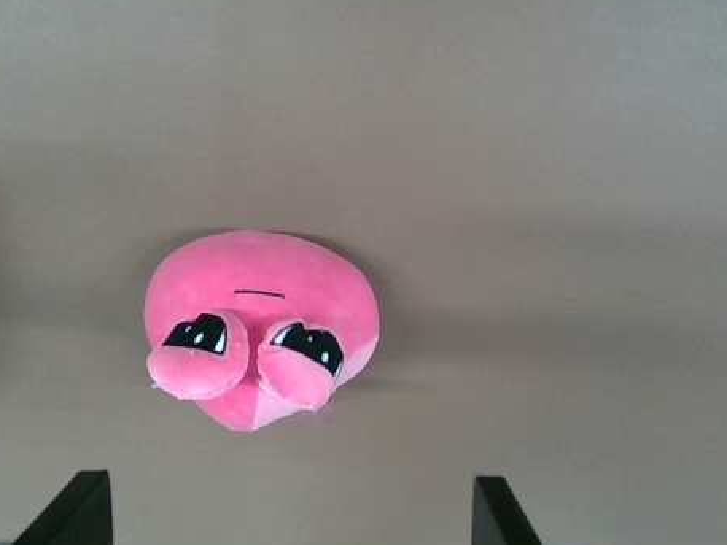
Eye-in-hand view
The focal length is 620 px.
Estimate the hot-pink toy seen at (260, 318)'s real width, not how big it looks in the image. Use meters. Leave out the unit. 0.176
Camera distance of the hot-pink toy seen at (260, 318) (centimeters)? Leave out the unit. 40.5
